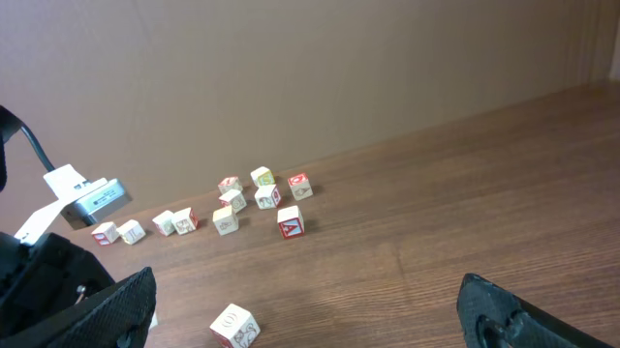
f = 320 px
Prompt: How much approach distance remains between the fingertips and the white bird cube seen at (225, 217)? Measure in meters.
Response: Looks like 0.333 meters.

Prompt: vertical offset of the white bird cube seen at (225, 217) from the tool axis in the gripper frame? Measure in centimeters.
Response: You'd move 18.7 centimeters down.

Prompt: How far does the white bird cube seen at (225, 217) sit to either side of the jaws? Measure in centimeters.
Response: Looks like 12.6 centimeters left.

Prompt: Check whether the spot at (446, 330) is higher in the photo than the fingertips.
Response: No.

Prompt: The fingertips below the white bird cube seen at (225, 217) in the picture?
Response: Yes.

